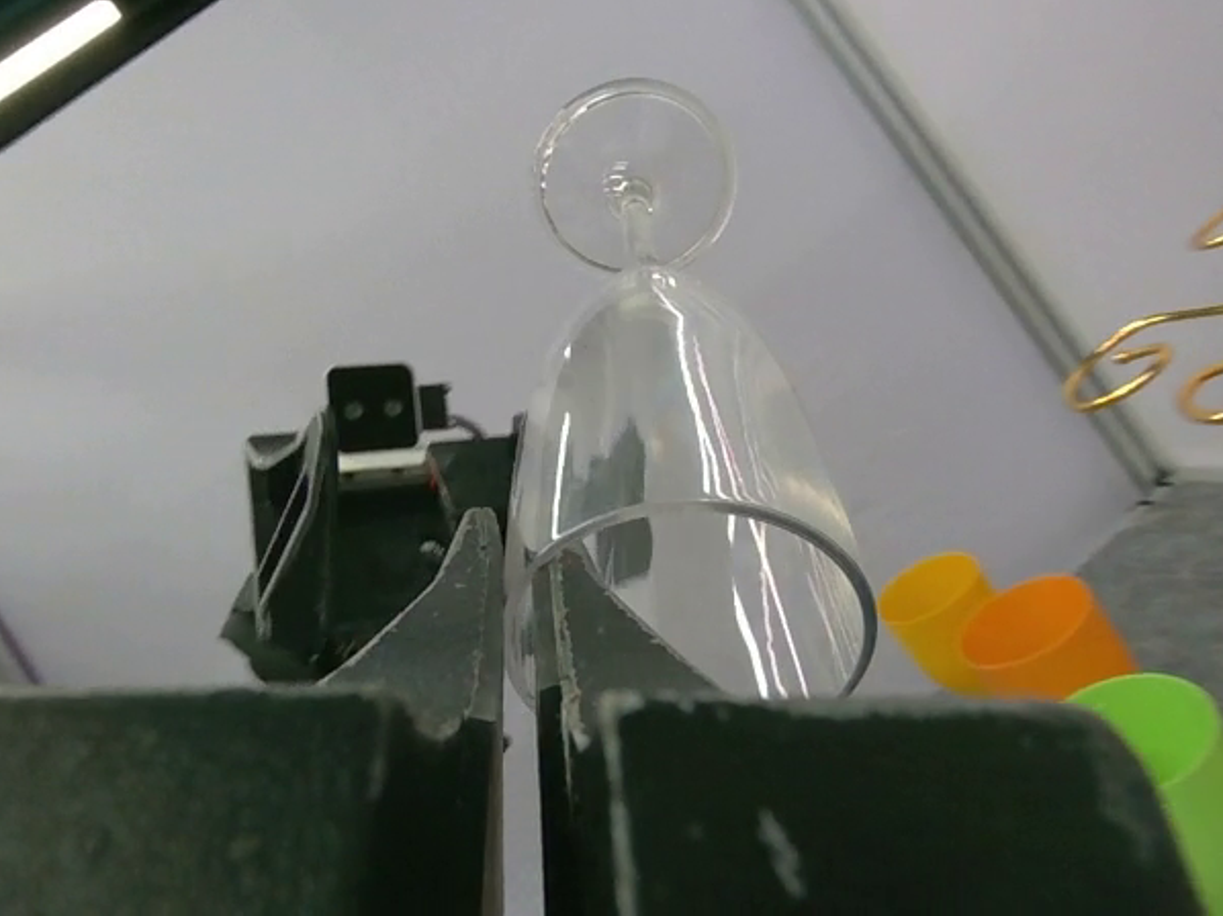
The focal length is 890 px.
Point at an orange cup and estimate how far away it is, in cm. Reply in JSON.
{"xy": [1046, 661], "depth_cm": 50.0}
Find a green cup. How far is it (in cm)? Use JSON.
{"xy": [1154, 706], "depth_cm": 43.0}
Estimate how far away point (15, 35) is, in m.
2.289
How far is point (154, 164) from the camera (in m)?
0.814
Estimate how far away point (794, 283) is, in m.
0.886
